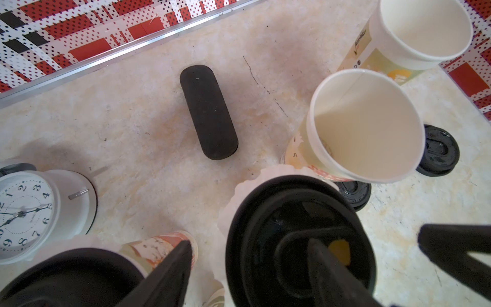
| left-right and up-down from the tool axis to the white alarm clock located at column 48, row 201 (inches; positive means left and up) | 10, -3 |
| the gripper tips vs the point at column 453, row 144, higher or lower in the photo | lower |
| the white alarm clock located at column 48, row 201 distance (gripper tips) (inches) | 11 |
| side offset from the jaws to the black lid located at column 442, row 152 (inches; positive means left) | -13 |
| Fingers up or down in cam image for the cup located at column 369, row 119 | up |
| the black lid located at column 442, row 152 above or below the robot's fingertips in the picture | above |
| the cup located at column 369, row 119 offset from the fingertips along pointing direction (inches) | 4 |
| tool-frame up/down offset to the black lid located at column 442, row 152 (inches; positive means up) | -2 |
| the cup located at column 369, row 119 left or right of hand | right |
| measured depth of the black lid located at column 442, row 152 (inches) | 12 |
